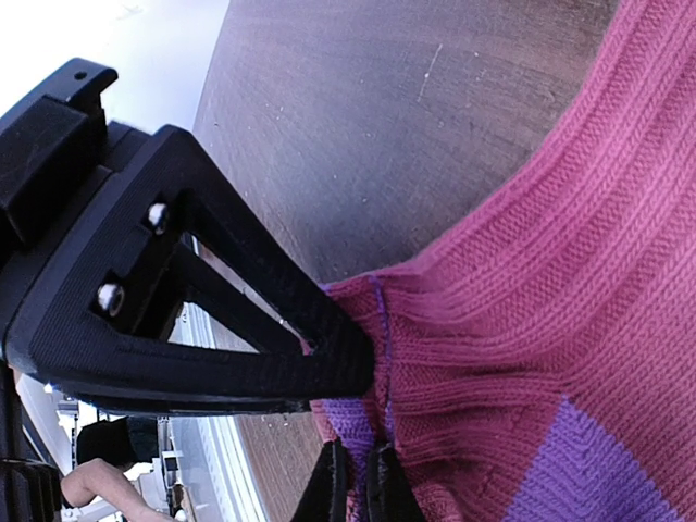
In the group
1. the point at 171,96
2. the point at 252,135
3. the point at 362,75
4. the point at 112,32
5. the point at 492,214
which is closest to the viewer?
the point at 492,214

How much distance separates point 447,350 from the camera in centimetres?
7.6

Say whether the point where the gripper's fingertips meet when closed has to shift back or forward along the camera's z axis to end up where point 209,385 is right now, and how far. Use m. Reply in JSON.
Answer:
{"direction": "back", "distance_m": 0.025}

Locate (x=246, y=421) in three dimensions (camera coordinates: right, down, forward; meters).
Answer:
(-0.069, 0.105, 0.217)

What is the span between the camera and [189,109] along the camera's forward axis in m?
0.552

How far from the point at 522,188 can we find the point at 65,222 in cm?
9.1

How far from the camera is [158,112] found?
52.9 cm

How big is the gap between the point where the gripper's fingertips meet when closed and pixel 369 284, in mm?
48

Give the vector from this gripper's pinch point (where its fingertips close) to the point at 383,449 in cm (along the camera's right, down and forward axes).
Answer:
(0.6, -0.7, -0.9)

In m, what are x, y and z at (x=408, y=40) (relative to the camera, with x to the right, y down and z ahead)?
(0.017, -0.068, 0.100)

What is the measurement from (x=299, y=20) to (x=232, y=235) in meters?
0.159

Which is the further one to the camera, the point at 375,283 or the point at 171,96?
the point at 171,96

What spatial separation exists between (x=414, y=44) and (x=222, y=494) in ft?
1.171

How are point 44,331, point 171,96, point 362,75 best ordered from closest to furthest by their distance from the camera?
point 44,331 → point 362,75 → point 171,96

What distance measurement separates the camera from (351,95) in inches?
4.99

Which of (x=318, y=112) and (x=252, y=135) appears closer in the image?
(x=318, y=112)

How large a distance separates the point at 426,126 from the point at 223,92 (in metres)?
0.299

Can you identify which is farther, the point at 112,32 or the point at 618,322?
the point at 112,32

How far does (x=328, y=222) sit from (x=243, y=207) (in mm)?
52

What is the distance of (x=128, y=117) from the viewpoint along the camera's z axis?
51.0 centimetres

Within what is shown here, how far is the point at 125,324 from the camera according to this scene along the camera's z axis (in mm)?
68

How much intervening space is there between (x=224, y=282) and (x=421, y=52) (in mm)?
98

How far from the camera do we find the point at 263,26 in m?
0.234

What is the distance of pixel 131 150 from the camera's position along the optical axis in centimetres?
7.8

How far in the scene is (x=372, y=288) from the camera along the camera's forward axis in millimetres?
95

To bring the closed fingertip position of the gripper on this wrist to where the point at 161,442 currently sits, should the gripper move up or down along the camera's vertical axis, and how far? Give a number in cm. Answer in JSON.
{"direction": "down", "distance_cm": 36.1}

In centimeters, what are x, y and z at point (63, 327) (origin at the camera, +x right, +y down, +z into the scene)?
(-4.9, 1.2, 4.9)
